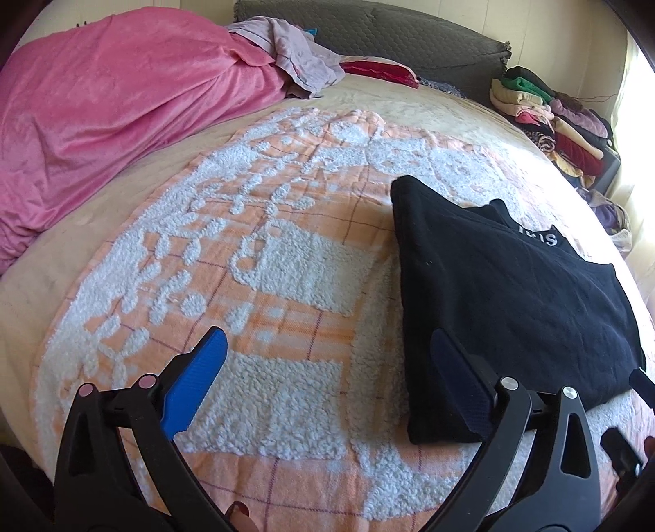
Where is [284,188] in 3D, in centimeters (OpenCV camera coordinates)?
(-4.4, -7.5, 25.2)

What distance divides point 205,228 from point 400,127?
460 millimetres

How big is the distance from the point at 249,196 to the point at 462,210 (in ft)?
0.715

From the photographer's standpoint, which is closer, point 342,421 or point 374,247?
point 342,421

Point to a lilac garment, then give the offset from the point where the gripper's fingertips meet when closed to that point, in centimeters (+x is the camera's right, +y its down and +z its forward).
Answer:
(299, 53), offset (-9.1, -72.1, 49.4)

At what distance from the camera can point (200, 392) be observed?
0.260 feet

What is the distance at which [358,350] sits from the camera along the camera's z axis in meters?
0.154

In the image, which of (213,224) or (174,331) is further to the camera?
(213,224)

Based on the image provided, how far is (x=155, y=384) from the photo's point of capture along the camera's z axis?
0.061 meters

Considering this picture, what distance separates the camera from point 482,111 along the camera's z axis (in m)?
1.017

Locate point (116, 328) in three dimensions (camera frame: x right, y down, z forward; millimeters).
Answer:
(-160, 52, 138)

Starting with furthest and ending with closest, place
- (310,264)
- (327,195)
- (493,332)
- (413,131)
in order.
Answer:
(413,131), (327,195), (310,264), (493,332)

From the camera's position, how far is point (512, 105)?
1.051m

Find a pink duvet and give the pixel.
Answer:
(102,115)

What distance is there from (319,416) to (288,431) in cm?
2.0

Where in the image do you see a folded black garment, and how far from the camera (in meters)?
(512, 295), 0.159 meters

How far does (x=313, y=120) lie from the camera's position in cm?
43.4

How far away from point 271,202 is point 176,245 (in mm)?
101

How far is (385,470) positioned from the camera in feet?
0.324

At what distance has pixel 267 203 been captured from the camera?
0.784 ft
